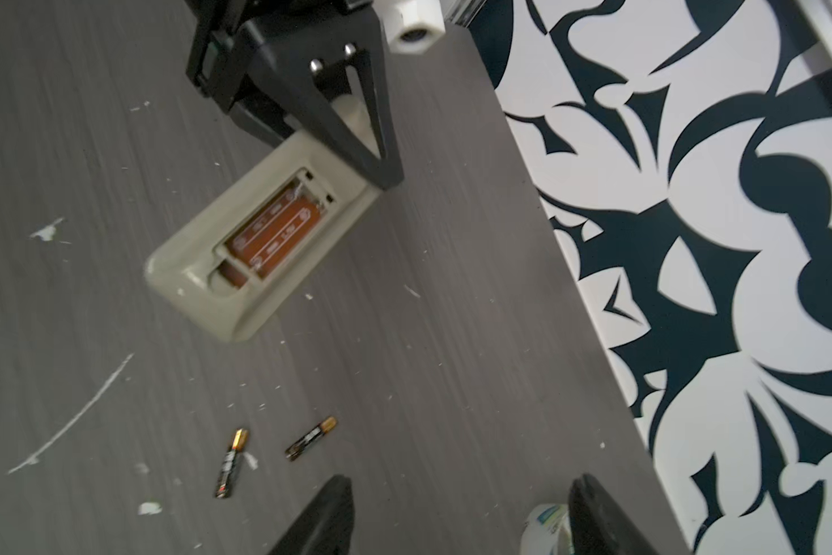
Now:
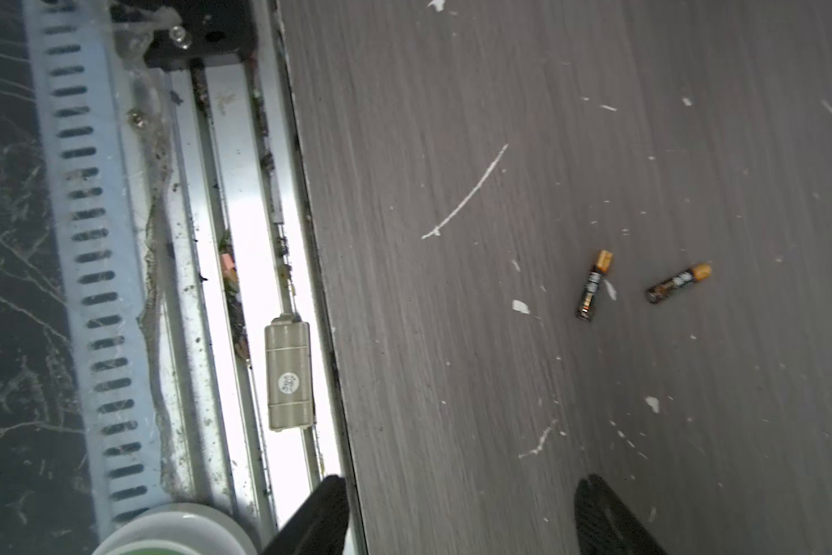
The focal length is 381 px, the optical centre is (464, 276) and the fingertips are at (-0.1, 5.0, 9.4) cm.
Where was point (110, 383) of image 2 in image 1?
out of view
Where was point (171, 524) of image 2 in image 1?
out of view
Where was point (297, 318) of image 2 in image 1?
out of view
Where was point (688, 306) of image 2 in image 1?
[323, 453]
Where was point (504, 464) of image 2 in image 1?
out of view
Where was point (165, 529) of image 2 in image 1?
out of view
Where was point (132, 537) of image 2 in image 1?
out of view
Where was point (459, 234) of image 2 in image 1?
[67, 455]
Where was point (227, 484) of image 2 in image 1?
out of view
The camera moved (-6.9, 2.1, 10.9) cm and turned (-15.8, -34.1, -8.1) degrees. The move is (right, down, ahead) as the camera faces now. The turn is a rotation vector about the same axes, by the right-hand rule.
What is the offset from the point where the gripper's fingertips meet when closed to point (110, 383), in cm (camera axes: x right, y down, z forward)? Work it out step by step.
Match in image 1: out of view, so can't triangulate
Depth by eye ≈ 20.6 cm
Right of the camera ≈ -19.1 cm
Down from the camera ≈ 5.4 cm
From the fingertips = (right, down, depth) - fingertips = (-19.1, 5.4, 20.6) - (-0.1, 5.0, 9.4) = (-19.0, 0.4, 11.2) cm
Would closing now pinch that exact spot? no
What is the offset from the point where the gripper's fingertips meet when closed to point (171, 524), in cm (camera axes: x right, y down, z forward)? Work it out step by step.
Match in image 1: out of view, so can't triangulate
Depth by eye ≈ 18.9 cm
Right of the camera ≈ -14.5 cm
Down from the camera ≈ 11.5 cm
From the fingertips = (right, down, depth) - fingertips = (-14.5, 11.5, 18.9) - (-0.1, 5.0, 9.4) = (-14.4, 6.5, 9.5) cm
Would closing now pinch that exact spot? no
